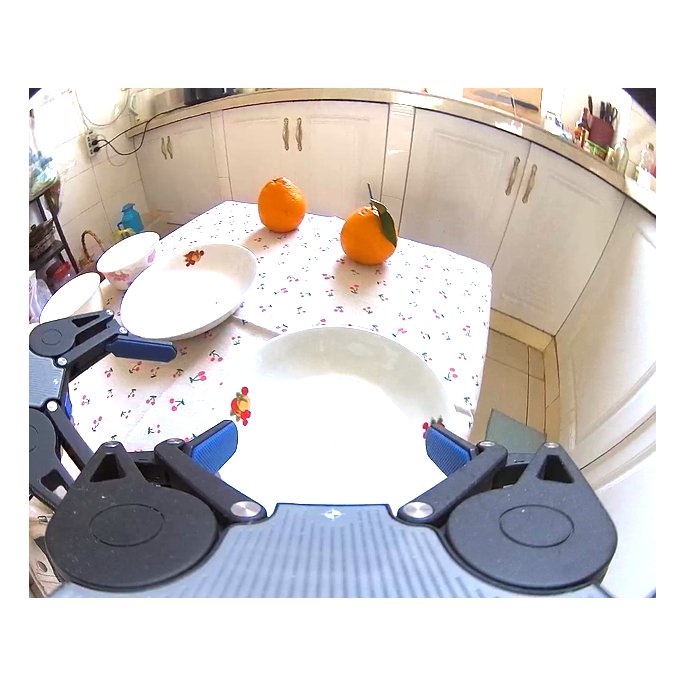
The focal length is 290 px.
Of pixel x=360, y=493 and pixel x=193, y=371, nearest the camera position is pixel x=360, y=493.
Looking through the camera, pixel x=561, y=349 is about 34.5 inches away.
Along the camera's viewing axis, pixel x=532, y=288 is 35.1 inches out.
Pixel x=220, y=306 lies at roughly 12.9 inches from the camera.
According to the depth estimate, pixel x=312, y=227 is 18.4 inches from the camera.
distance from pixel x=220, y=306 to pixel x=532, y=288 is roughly 42.1 inches
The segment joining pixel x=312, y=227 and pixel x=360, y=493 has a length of 16.7 inches.
